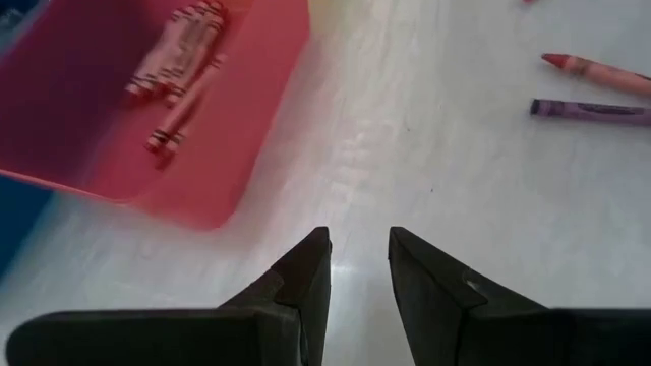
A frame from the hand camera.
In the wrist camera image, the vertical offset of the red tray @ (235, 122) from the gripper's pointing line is 31 mm up.
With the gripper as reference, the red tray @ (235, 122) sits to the left.
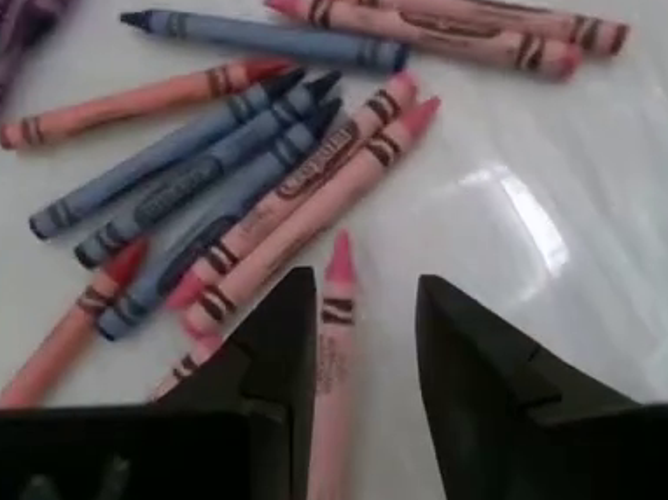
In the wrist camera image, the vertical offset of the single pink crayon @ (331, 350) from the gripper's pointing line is 28 mm down.
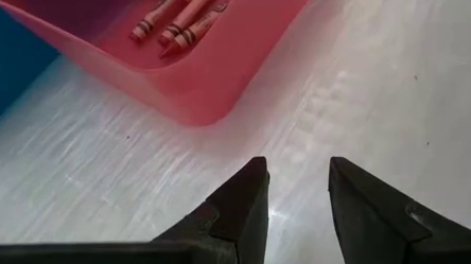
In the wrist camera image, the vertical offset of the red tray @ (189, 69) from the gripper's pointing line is 27 mm up.
